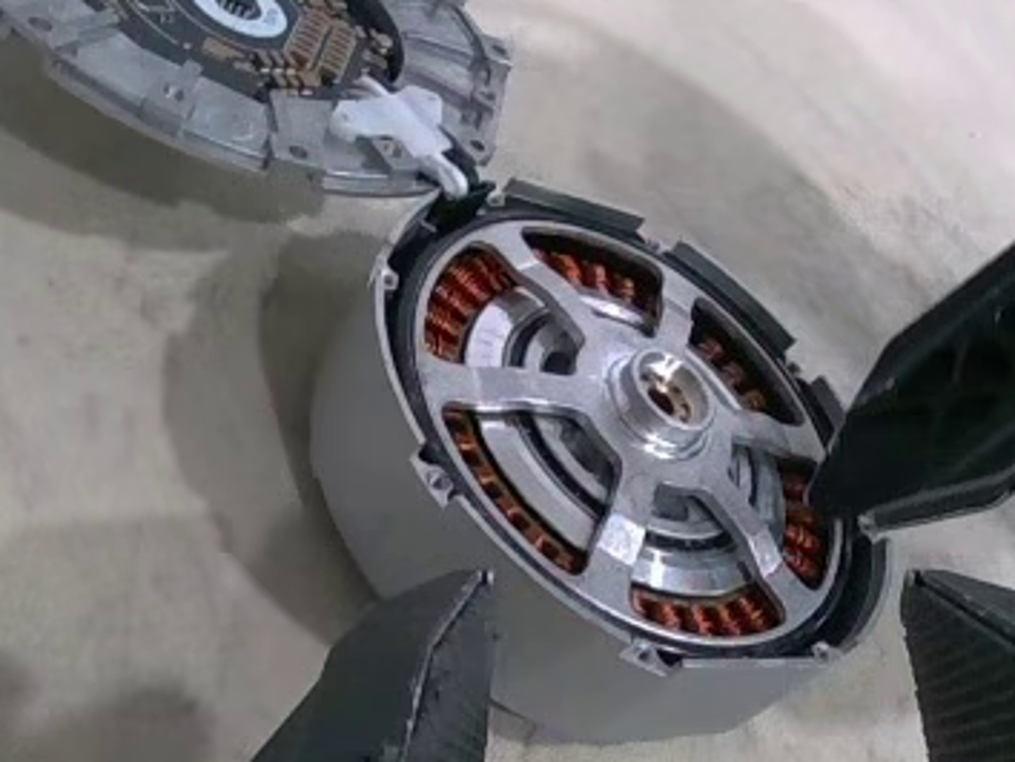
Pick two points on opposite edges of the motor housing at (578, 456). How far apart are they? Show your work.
True span ~ 8.1 cm
Endpoints: (374, 267), (811, 672)
Apparent span = sqrt((811 - 374)**2 + (672 - 267)**2) = 596 px
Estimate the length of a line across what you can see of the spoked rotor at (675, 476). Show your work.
True span ~ 7.5 cm
Endpoints: (447, 249), (814, 615)
Apparent span = sqrt((814 - 447)**2 + (615 - 249)**2) = 518 px
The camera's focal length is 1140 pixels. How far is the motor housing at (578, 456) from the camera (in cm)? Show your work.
Depth = focal length * true span / apparent span = 1140 * 8.1 / 596 = 15.5 cm
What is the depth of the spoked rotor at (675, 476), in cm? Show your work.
Depth = focal length * true span / apparent span = 1140 * 7.5 / 518 = 16.5 cm
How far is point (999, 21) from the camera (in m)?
0.543
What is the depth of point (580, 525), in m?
0.150
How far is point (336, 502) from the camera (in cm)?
14.9
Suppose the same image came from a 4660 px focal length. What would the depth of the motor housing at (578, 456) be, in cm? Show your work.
Depth = focal length * true span / apparent span = 4660 * 8.1 / 596 = 63.3 cm
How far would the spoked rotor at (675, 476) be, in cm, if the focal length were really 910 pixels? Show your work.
Depth = focal length * true span / apparent span = 910 * 7.5 / 518 = 13.2 cm
